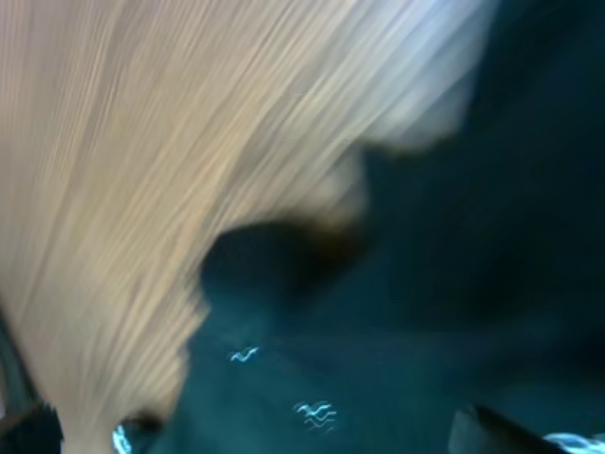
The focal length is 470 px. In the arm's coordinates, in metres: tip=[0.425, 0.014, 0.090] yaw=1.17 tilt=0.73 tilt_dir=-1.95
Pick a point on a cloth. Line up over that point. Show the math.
Cloth: pixel (519, 300)
Where the gripper would land: (416, 290)
Error right in the picture: about 0.027 m
Error up in the picture: about 0.005 m (as if seen from straight overhead; perspective puts the point's pixel below the landing spot)
Picture right, in the arm's axes = (cos(yaw), sin(yaw)) = (cos(1.17), sin(1.17)) = (0.390, 0.921)
Picture up, in the arm's axes = (-sin(yaw), cos(yaw)) = (-0.921, 0.390)
Move = error right * picture right + error up * picture up = 0.027 * (0.390, 0.921) + 0.005 * (-0.921, 0.390) = (0.006, 0.027) m
Target = tip + move = (0.425, 0.014) + (0.006, 0.027) = (0.431, 0.041) m
Distance to move = sqrt(0.006^2 + 0.027^2) = 0.028 m
Lined up to begin with (within 0.02 m)? 0.028 >= 0.02, so no
